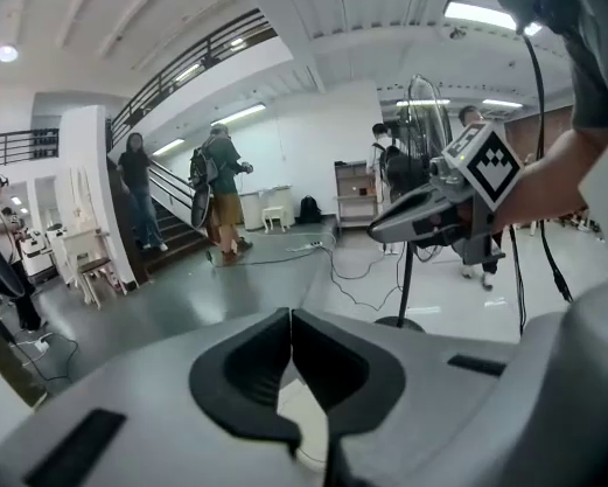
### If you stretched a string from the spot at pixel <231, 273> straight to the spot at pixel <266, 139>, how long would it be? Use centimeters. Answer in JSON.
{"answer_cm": 284.6}

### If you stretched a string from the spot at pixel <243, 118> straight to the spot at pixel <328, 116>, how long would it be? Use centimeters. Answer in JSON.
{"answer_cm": 185.3}

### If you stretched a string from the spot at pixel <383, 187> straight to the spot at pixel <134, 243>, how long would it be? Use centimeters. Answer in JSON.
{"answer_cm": 297.6}

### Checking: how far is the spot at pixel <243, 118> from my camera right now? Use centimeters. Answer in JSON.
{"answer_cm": 309.1}

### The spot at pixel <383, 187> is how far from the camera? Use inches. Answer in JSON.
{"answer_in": 78.6}

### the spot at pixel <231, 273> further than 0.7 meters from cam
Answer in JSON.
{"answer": true}

